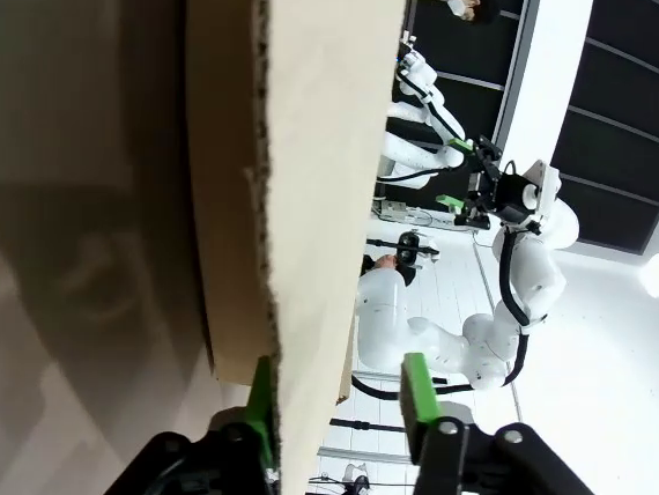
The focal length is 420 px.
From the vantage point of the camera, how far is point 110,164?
0.131 meters

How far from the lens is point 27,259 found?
96 mm

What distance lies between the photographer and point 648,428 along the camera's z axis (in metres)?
2.771

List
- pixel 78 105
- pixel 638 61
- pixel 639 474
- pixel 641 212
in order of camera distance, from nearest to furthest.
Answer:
pixel 78 105 < pixel 639 474 < pixel 638 61 < pixel 641 212

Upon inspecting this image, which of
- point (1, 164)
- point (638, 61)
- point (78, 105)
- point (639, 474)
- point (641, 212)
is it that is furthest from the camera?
point (641, 212)

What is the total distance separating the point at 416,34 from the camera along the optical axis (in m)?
4.122

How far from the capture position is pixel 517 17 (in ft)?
12.276

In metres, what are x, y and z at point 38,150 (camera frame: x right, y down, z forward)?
(-0.080, -0.027, 0.094)

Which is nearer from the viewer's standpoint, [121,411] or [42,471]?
[42,471]

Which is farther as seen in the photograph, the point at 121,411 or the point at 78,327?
the point at 121,411

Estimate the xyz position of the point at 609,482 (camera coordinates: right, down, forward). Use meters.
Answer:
(2.220, 1.843, 2.404)

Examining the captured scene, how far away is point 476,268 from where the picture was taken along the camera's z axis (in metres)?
4.794

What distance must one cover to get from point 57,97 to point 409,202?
539.3 centimetres

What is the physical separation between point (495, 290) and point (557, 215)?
4.054m

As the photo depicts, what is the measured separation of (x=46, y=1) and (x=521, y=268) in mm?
752

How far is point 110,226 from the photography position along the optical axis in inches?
5.44

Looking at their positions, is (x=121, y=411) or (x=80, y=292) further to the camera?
(x=121, y=411)

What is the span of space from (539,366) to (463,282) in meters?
1.402

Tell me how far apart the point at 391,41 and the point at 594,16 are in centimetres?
489.1

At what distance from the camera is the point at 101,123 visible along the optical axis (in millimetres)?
120

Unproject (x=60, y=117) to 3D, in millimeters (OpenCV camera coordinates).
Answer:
(-78, -38, 100)

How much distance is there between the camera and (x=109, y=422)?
0.482ft

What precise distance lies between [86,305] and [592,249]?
6211 mm
